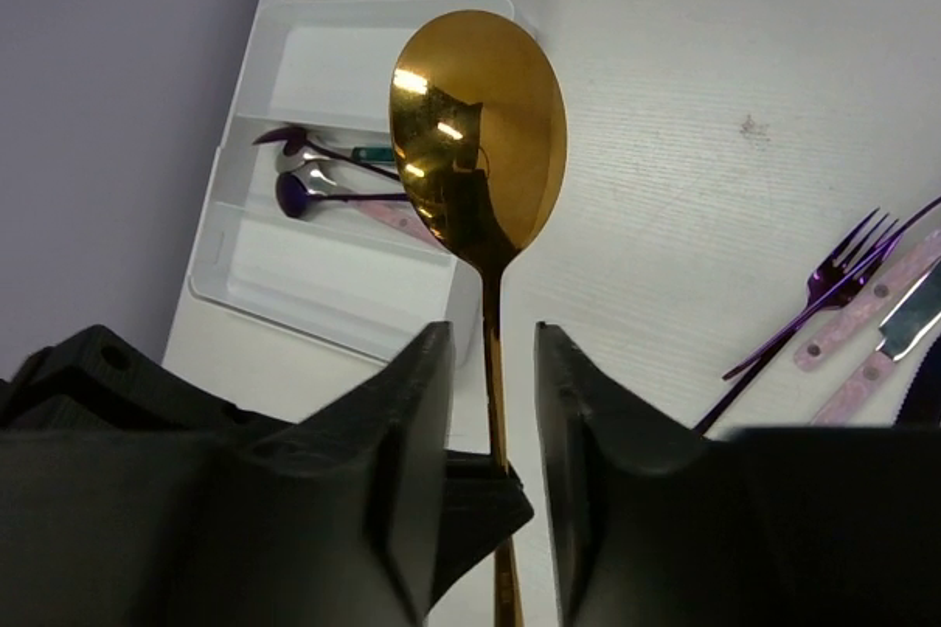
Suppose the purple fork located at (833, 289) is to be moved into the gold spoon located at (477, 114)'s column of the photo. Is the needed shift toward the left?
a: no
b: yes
b
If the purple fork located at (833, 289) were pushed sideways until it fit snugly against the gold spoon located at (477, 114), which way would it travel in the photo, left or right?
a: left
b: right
a
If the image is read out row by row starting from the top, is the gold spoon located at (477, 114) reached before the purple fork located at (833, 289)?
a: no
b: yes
b
